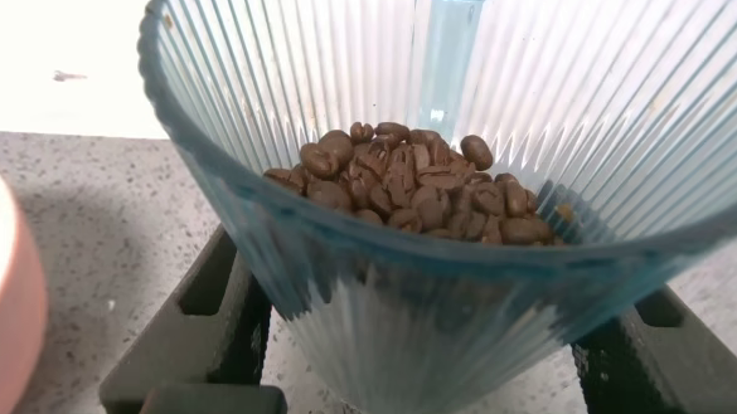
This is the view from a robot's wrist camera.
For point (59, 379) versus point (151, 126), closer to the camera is point (59, 379).
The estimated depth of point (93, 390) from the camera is 16.3 cm.
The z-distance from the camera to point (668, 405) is 6.5 cm.
